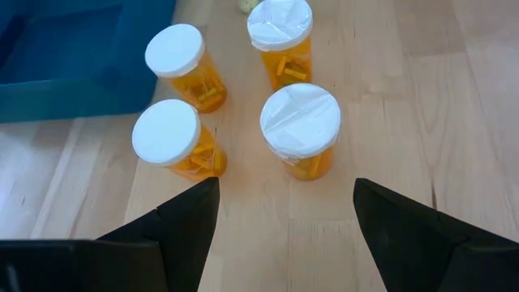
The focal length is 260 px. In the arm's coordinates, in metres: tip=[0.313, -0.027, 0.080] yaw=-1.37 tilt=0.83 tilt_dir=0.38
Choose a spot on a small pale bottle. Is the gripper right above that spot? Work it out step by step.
Small pale bottle: pixel (173, 142)
Spot straight below the gripper: (301, 230)
Gap right in the image ≈ -0.071 m
Gap up in the image ≈ 0.044 m
Image right, in the arm's axes = (cos(yaw), sin(yaw)) = (cos(-1.37), sin(-1.37)) = (0.199, -0.980)
Image up, in the arm's axes = (-sin(yaw), cos(yaw)) = (0.980, 0.199)
Move = gap right · image right + gap up · image up = -0.071 · (0.199, -0.980) + 0.044 · (0.980, 0.199) = (0.029, 0.078) m
Target = tip + move = (0.313, -0.027) + (0.029, 0.078) = (0.342, 0.051) m
Distance to move = √(0.029² + 0.078²) = 0.083 m
Lined up (within 0.02 m)? 0.083 ≥ 0.02, so no
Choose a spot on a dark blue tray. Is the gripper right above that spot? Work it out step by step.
Dark blue tray: pixel (94, 28)
Spot straight below the gripper: (301, 230)
Gap right in the image ≈ -0.250 m
Gap up in the image ≈ 0.260 m
Image right, in the arm's axes = (cos(yaw), sin(yaw)) = (cos(-1.37), sin(-1.37)) = (0.199, -0.980)
Image up, in the arm's axes = (-sin(yaw), cos(yaw)) = (0.980, 0.199)
Move = gap right · image right + gap up · image up = -0.250 · (0.199, -0.980) + 0.260 · (0.980, 0.199) = (0.205, 0.297) m
Target = tip + move = (0.313, -0.027) + (0.205, 0.297) = (0.518, 0.270) m
Distance to move = √(0.205² + 0.297²) = 0.361 m
Lined up (within 0.02 m)? 0.361 ≥ 0.02, so no
